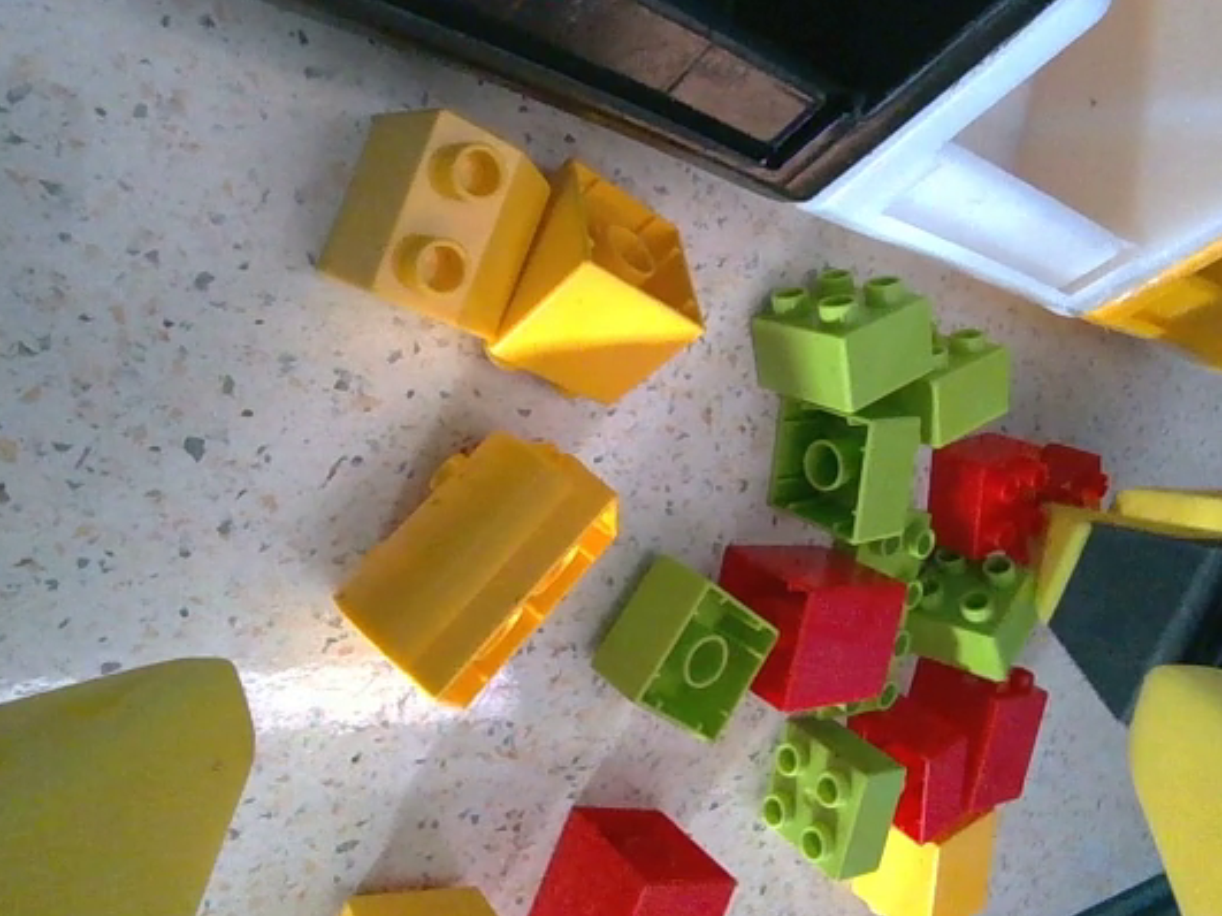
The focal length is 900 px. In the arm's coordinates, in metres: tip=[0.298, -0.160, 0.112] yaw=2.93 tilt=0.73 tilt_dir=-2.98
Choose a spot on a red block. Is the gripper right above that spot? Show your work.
Red block: pixel (624, 873)
Going straight down, the gripper lands at: (347, 466)
Error right in the picture: about 0.047 m
Error up in the picture: about -0.101 m
Picture right, in the arm's axes = (cos(yaw), sin(yaw)) = (cos(2.93), sin(2.93)) = (-0.978, 0.210)
Picture up, in the arm's axes = (-sin(yaw), cos(yaw)) = (-0.210, -0.978)
Move = error right * picture right + error up * picture up = 0.047 * (-0.978, 0.210) + (-0.101) * (-0.210, -0.978) = (-0.025, 0.109) m
Target = tip + move = (0.298, -0.160) + (-0.025, 0.109) = (0.273, -0.051) m
Distance to move = sqrt((-0.025)^2 + 0.109^2) = 0.112 m
Lined up (within 0.02 m)? 0.112 >= 0.02, so no
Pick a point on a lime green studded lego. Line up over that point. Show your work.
Lime green studded lego: pixel (682, 650)
Going straight down, the gripper lands at: (347, 466)
Error right in the picture: about 0.066 m
Error up in the picture: about -0.052 m
Picture right, in the arm's axes = (cos(yaw), sin(yaw)) = (cos(2.93), sin(2.93)) = (-0.978, 0.210)
Picture up, in the arm's axes = (-sin(yaw), cos(yaw)) = (-0.210, -0.978)
Move = error right * picture right + error up * picture up = 0.066 * (-0.978, 0.210) + (-0.052) * (-0.210, -0.978) = (-0.054, 0.065) m
Target = tip + move = (0.298, -0.160) + (-0.054, 0.065) = (0.244, -0.095) m
Distance to move = sqrt((-0.054)^2 + 0.065^2) = 0.085 m
Lined up to begin with (within 0.02 m)? 0.085 >= 0.02, so no
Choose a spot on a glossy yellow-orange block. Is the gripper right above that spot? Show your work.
Glossy yellow-orange block: pixel (518, 518)
Going straight down, the gripper lands at: (347, 466)
Error right in the picture: about 0.021 m
Error up in the picture: about -0.006 m
Picture right, in the arm's axes = (cos(yaw), sin(yaw)) = (cos(2.93), sin(2.93)) = (-0.978, 0.210)
Picture up, in the arm's axes = (-sin(yaw), cos(yaw)) = (-0.210, -0.978)
Move = error right * picture right + error up * picture up = 0.021 * (-0.978, 0.210) + (-0.006) * (-0.210, -0.978) = (-0.019, 0.010) m
Target = tip + move = (0.298, -0.160) + (-0.019, 0.010) = (0.279, -0.150) m
Distance to move = sqrt((-0.019)^2 + 0.010^2) = 0.021 m
Lined up (within 0.02 m)? 0.021 >= 0.02, so no
